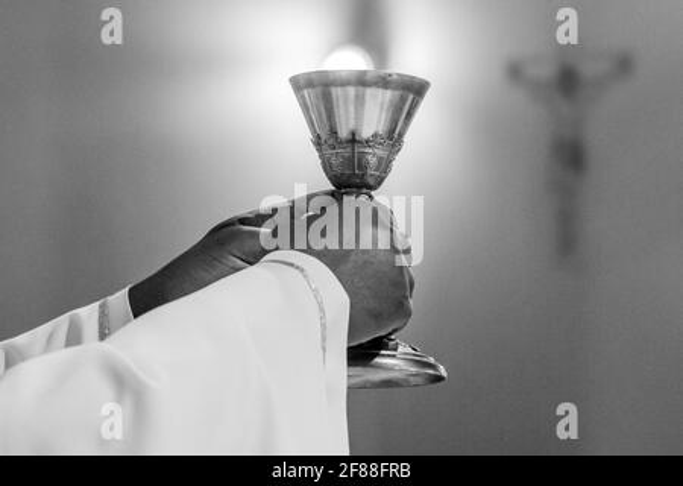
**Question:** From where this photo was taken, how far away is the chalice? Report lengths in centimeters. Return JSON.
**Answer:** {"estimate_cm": 115}

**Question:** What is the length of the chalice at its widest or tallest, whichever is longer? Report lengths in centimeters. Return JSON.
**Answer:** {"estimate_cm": 23}

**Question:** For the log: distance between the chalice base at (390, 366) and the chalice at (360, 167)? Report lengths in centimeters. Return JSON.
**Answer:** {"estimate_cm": 15}

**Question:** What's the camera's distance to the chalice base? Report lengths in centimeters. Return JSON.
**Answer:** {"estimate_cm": 111}

